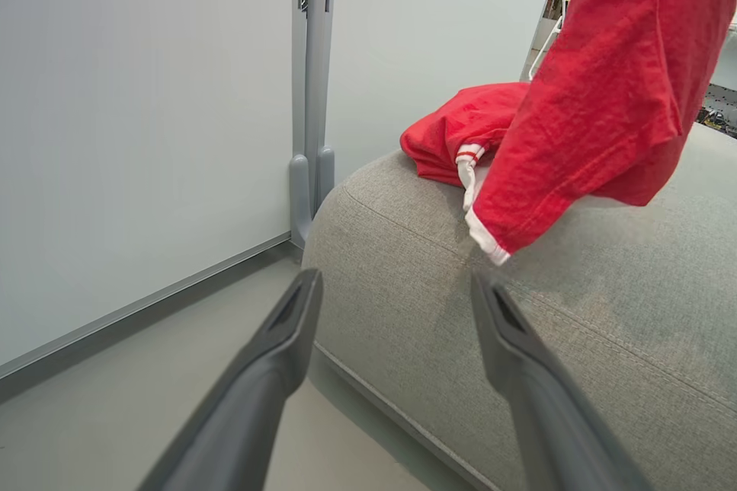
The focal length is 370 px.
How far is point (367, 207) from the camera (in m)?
0.396
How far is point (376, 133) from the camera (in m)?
0.834
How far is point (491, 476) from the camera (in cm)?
37.8
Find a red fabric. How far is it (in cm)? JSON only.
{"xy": [607, 115], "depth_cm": 22.8}
